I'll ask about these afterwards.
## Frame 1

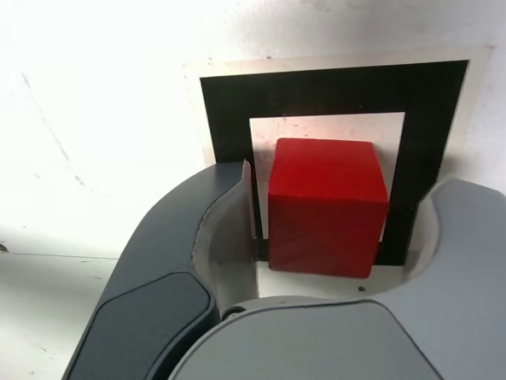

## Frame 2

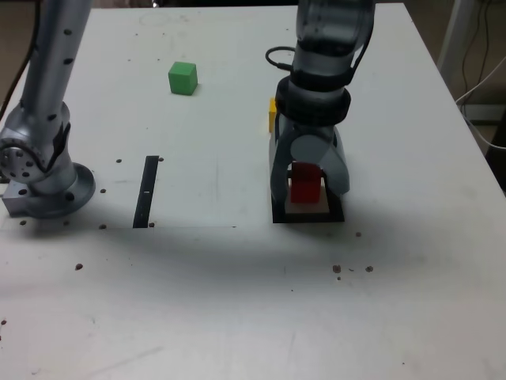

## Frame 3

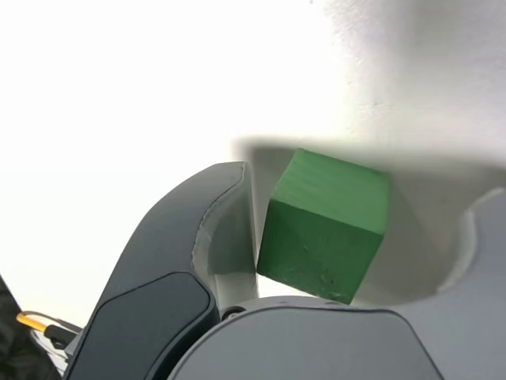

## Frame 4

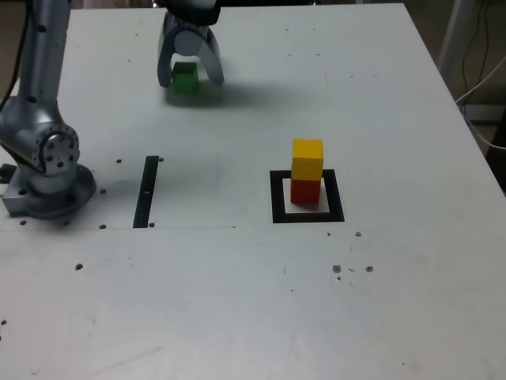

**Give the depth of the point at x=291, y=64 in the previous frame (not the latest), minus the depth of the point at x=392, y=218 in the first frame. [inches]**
-1.4 inches.

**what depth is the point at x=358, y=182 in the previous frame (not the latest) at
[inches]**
5.0 inches.

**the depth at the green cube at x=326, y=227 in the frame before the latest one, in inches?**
4.4 inches.

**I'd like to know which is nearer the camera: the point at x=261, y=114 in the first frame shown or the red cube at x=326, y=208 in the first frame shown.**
The red cube at x=326, y=208 in the first frame shown.

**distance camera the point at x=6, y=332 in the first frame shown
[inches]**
11.9 inches.

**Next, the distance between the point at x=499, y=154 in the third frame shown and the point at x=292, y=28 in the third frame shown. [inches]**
3.3 inches.

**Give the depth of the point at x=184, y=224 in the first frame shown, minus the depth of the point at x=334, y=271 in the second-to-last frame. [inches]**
-1.2 inches.

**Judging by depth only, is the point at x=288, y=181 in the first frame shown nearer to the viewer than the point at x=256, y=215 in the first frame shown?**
Yes.

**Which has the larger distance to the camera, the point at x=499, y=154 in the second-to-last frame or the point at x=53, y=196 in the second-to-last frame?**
The point at x=53, y=196 in the second-to-last frame.

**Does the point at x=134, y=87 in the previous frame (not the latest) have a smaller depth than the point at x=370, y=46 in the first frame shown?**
No.

